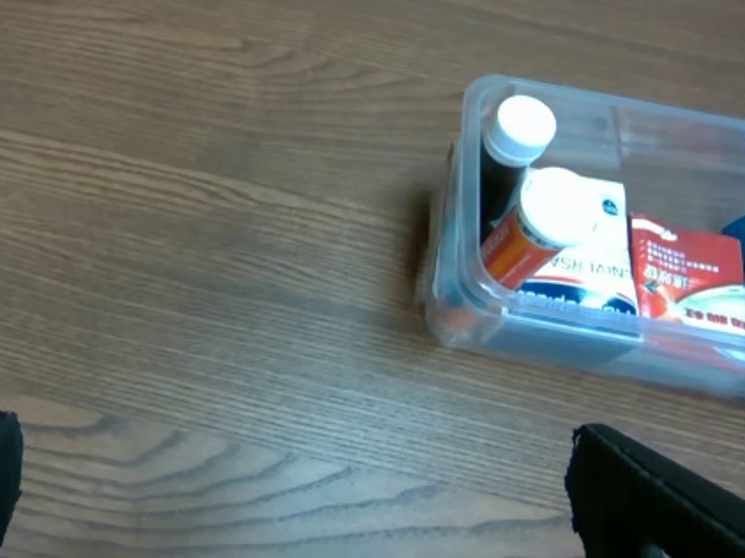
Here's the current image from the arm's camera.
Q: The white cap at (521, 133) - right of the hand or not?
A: yes
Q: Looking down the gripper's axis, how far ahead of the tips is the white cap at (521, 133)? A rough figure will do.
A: In the pointing direction, the distance still to close between the jaws and the white cap at (521, 133) is 20cm.
